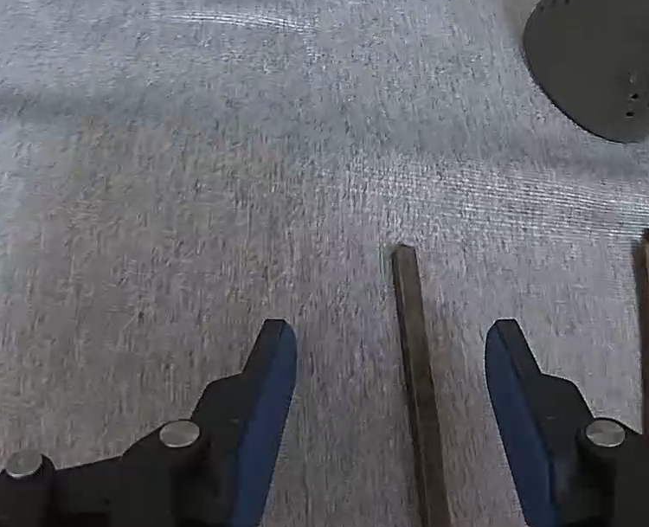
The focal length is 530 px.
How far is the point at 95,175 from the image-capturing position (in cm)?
14.6

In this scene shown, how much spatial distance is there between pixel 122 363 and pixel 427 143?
11.8 centimetres

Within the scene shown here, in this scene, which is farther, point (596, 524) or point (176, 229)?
point (176, 229)

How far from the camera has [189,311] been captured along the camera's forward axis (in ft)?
0.459

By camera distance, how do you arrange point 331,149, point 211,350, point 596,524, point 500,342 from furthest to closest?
point 331,149 > point 211,350 > point 500,342 > point 596,524

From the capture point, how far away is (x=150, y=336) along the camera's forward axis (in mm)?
136

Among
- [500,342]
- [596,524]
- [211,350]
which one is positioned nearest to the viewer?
[596,524]

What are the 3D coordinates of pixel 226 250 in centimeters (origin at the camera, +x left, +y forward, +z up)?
(2.7, 14.7, 0.3)

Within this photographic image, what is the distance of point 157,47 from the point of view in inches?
6.43

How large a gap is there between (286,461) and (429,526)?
0.042m

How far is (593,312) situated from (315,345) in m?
0.095

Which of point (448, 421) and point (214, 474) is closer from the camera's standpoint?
point (214, 474)

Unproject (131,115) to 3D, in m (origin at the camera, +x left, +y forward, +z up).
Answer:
(0.061, 0.154, 0.044)

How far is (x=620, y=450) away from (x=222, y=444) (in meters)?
0.063

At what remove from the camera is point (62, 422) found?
0.405 feet

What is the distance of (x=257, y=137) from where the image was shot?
0.525 ft

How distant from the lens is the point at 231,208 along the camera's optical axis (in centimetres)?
15.1

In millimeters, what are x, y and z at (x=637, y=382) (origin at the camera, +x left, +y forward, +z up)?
(-106, 159, -44)

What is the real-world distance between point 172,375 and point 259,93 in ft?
0.300

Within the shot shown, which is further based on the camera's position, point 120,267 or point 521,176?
point 521,176

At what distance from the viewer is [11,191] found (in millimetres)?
138

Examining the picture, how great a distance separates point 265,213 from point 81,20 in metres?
0.099

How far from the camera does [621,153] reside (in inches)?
7.54
